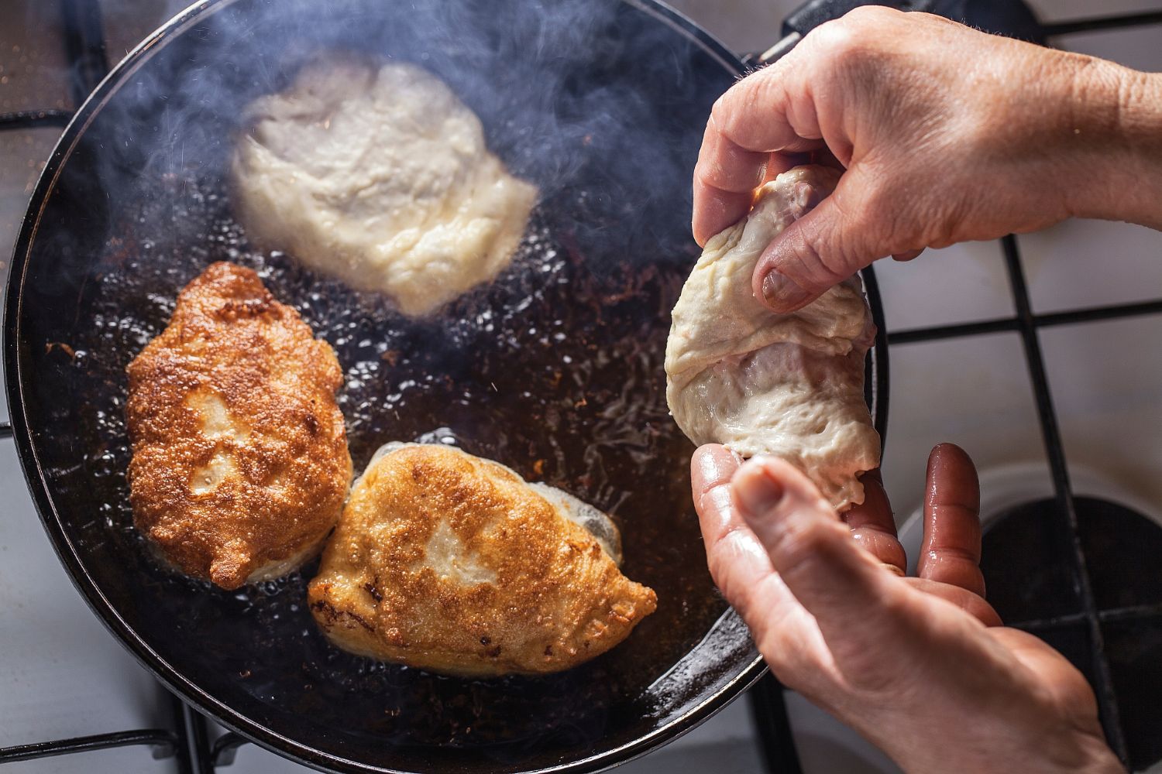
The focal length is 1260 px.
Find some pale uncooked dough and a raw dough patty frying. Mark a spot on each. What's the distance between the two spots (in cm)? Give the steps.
Pale uncooked dough: at (773, 354), depth ≈ 39.3 cm
Raw dough patty frying: at (379, 181), depth ≈ 45.1 cm
Gap across the image ≈ 14.7 cm
Depth gap = 45.1 - 39.3 = 5.8 cm
Total distance = √(gap across the image² + depth gap²) = √(14.7² + 5.8²) = 15.8 cm
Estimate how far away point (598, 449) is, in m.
0.440
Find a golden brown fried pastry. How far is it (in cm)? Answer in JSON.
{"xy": [469, 570], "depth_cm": 40.1}
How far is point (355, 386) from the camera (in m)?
0.435
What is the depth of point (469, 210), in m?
0.453
